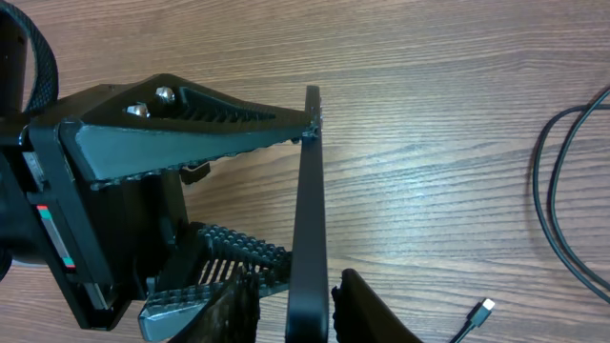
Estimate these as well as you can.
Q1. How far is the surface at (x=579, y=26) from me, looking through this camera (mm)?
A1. 327 millimetres

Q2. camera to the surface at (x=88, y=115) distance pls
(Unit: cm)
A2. 10 centimetres

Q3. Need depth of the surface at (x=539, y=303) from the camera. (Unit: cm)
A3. 29 centimetres

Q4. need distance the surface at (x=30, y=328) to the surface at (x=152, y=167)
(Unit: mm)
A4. 447 millimetres

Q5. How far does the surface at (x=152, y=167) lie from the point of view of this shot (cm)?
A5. 11 centimetres

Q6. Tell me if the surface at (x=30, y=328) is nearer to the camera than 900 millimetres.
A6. yep

